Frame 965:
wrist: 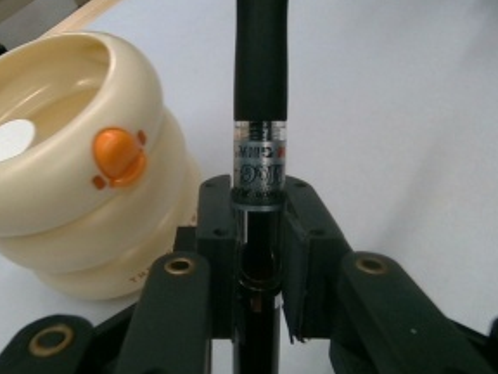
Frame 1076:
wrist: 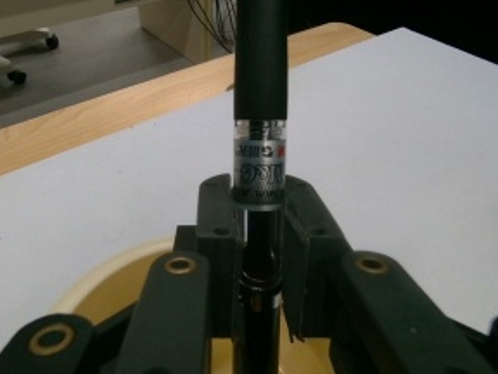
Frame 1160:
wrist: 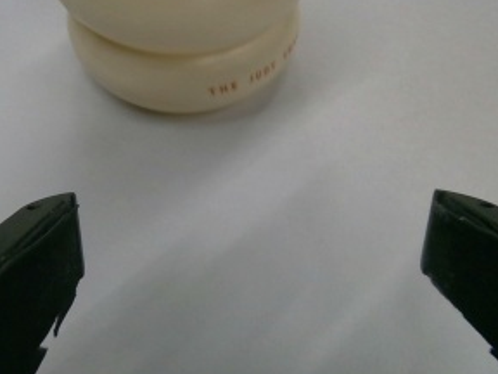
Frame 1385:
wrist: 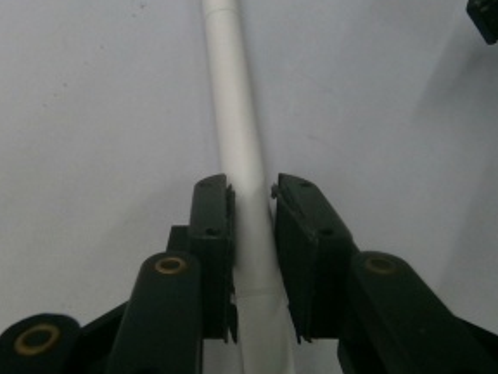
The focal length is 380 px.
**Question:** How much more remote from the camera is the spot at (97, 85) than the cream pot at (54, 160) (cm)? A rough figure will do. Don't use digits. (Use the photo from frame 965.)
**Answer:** Six centimetres.

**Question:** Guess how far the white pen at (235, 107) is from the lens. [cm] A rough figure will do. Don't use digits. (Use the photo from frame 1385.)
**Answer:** Eleven centimetres.

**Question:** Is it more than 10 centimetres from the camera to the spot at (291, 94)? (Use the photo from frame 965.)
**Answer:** Yep.

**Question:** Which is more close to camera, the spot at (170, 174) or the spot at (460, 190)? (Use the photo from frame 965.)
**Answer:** The spot at (170, 174).

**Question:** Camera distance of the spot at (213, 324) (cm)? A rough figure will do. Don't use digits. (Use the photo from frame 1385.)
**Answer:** Eight centimetres.

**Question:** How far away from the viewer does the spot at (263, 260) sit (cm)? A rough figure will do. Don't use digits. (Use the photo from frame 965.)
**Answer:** Nine centimetres.

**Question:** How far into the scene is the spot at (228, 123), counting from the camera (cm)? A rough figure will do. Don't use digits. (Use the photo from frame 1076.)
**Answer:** Thirty-four centimetres.

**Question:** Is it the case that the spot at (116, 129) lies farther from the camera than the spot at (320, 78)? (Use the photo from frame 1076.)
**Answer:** Nope.

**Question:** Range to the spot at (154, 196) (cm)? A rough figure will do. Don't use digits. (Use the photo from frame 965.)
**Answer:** Sixteen centimetres.

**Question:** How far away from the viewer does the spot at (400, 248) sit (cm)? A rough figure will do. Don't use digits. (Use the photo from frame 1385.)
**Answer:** Twelve centimetres.

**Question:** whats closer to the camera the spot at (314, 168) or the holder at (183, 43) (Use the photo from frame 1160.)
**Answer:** The holder at (183, 43).

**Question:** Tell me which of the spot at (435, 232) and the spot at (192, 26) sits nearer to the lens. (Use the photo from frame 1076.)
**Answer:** The spot at (435, 232).

